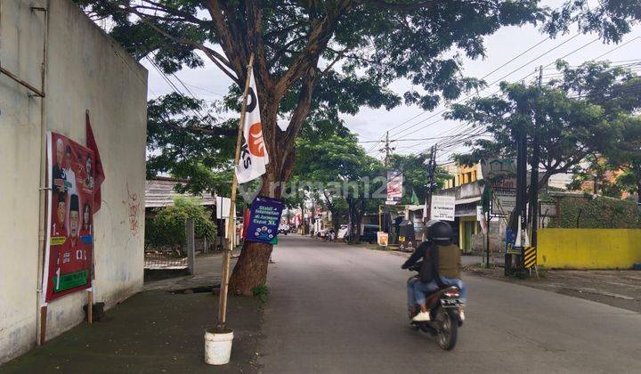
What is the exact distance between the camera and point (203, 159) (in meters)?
15.8

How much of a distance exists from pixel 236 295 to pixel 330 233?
4315 cm

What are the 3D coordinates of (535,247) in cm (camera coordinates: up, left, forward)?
(-199, -713, 1655)

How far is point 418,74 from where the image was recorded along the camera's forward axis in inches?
548

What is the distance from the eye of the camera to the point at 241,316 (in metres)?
8.38

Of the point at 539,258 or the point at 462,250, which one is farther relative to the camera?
the point at 462,250

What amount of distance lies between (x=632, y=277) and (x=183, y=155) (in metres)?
16.0

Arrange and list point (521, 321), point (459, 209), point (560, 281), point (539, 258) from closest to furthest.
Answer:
point (521, 321)
point (560, 281)
point (539, 258)
point (459, 209)

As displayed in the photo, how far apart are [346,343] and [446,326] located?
1.32m

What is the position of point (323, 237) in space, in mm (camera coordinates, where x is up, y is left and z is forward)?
(-5696, -353, 56500)

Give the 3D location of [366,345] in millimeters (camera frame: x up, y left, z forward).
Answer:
(-2074, -602, 6547)

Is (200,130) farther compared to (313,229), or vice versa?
(313,229)

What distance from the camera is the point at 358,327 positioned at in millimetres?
7707

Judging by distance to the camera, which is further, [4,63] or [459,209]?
[459,209]

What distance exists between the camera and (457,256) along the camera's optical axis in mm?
6762

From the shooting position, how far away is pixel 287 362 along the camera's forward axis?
5.71m

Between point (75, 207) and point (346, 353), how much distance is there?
4.11m

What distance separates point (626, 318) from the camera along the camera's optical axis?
9.03 metres

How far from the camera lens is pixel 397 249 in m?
34.5

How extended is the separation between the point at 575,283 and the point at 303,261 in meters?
11.0

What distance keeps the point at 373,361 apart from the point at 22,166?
4.51m

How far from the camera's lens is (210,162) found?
15.9m

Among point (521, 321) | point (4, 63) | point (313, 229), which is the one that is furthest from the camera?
point (313, 229)
